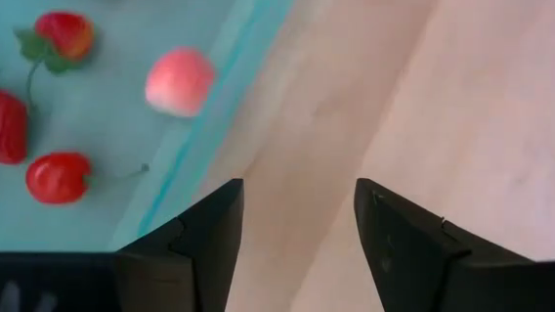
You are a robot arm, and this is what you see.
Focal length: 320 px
the small red fruit at <58, 173> horizontal side vs hand: left
fingertip plane to the small red fruit at <58, 173>: 32 millimeters
